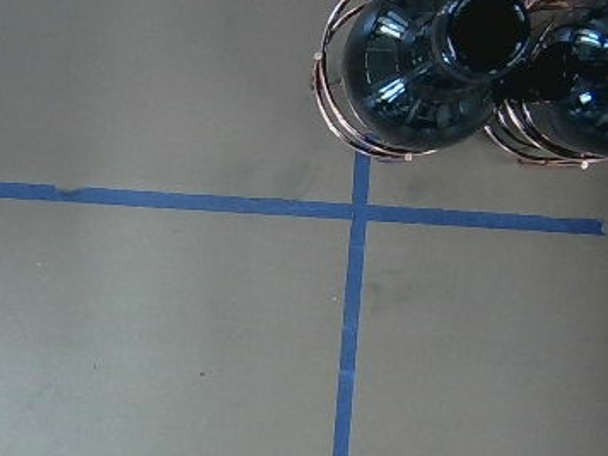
distance camera to the spot at (547, 318) ... 19.8 inches.
the spot at (598, 320) or the spot at (581, 120) nearer camera ... The spot at (581, 120).
measured depth of the spot at (562, 286) ... 19.8 inches.
farther item, the spot at (397, 110) vs the spot at (453, 262) ... The spot at (453, 262).
the spot at (494, 431) depth ... 20.0 inches.
range the spot at (598, 320) to the spot at (453, 262) ... 4.0 inches.
d(the spot at (494, 431), the spot at (547, 318)) ... 3.2 inches.
